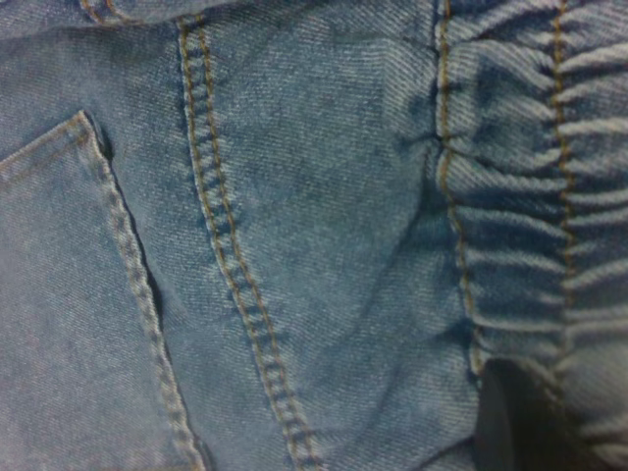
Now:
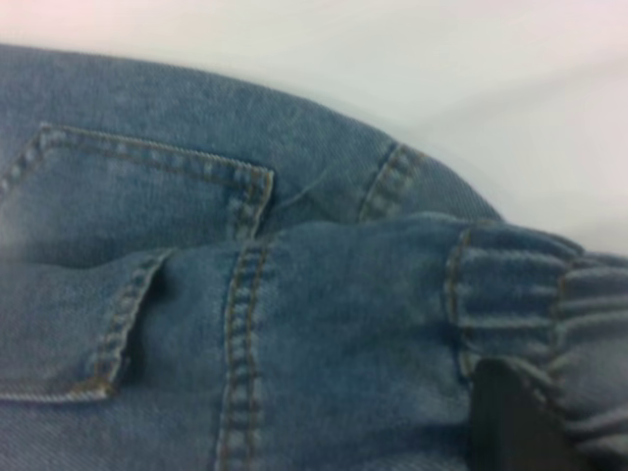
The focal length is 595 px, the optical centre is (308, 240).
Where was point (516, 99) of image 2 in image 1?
out of view
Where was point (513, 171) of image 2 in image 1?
out of view
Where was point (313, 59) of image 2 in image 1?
out of view
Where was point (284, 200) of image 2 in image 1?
out of view
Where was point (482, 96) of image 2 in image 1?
out of view
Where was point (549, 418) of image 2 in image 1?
on the gripper
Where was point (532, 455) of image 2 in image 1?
on the gripper
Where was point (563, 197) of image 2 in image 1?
out of view
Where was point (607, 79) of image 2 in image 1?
out of view
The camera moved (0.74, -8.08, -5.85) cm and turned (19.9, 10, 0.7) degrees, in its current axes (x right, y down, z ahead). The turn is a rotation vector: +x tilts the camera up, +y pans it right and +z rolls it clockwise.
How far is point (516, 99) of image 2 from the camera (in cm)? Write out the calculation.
Match in image 1: out of view, so can't triangulate
Depth ≈ 19.2 cm
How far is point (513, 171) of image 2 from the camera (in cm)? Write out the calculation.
Match in image 1: out of view, so can't triangulate
Depth ≈ 19.0 cm
